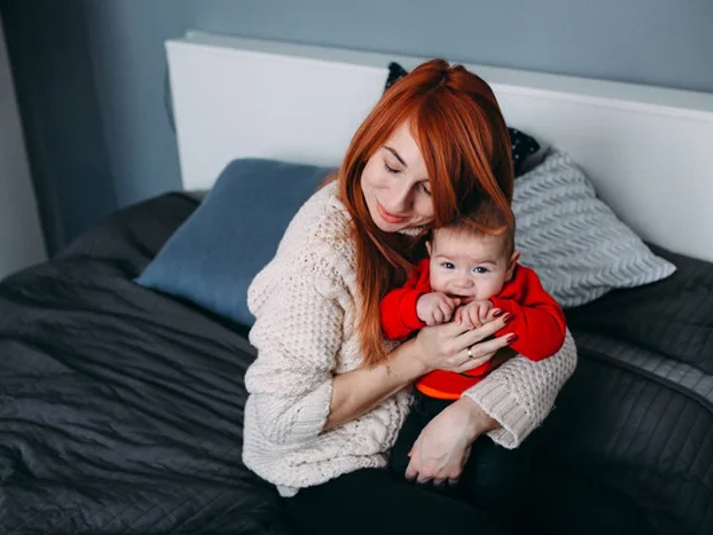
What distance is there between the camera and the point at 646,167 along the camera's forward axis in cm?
168

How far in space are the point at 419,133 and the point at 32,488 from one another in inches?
33.4

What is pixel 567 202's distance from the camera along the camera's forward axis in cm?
164

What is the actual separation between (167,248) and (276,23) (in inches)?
29.4

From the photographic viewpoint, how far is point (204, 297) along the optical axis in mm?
1785

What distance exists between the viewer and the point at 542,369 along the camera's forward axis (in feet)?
3.96

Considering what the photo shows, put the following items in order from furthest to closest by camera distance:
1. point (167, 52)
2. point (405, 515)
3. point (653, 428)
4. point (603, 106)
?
point (167, 52) → point (603, 106) → point (653, 428) → point (405, 515)

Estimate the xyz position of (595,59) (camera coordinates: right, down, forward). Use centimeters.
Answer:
(54, -47, 177)

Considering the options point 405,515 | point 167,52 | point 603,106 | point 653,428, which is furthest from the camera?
point 167,52

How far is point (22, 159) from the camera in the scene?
2555 millimetres

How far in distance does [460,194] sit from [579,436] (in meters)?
0.51

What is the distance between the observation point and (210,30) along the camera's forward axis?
2.34 metres

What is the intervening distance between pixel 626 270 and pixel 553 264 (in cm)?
15

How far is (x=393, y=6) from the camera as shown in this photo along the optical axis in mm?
1980

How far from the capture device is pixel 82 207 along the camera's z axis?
9.38 feet

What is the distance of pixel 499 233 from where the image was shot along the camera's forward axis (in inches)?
42.6

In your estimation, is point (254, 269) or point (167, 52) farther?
point (167, 52)

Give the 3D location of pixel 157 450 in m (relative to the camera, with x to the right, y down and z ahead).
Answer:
(-0.35, 0.32, 1.40)

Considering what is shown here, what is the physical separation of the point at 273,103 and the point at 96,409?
3.33 ft

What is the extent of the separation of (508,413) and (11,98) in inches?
78.5

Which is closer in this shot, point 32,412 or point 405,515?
point 405,515

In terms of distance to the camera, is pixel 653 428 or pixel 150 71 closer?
pixel 653 428

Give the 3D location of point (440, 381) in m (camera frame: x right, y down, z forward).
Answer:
(0.13, 0.17, 1.21)
